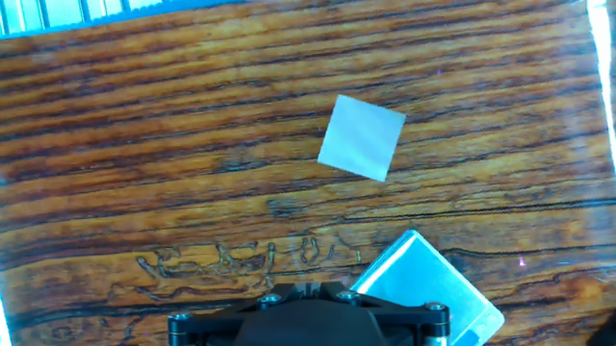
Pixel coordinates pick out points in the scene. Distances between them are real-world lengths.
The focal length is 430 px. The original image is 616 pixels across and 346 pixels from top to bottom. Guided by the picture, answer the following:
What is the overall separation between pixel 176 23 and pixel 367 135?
0.211 meters

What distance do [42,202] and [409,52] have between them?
0.379 m

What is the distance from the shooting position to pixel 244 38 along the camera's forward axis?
414mm

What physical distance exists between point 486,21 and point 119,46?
0.350m

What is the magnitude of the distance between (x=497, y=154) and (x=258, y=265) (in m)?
0.258

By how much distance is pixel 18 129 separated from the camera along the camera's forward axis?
1.352 feet

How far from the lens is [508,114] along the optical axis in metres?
0.425

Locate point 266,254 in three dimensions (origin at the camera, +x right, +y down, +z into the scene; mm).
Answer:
(-45, 73, 425)

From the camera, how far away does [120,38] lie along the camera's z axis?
411 mm

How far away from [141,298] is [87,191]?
115 millimetres

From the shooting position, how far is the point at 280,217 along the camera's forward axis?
42.3 centimetres

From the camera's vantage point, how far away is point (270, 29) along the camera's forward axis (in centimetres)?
41.4

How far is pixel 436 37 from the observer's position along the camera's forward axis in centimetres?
41.9

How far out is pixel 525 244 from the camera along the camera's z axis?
1.414 ft

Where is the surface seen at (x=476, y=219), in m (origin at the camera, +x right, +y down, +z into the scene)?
(0.162, 0.040, 0.429)

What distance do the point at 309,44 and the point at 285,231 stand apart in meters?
0.181

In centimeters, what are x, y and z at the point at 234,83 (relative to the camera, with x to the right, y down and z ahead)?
(-7.4, -9.2, 41.6)

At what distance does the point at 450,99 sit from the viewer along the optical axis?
423 mm
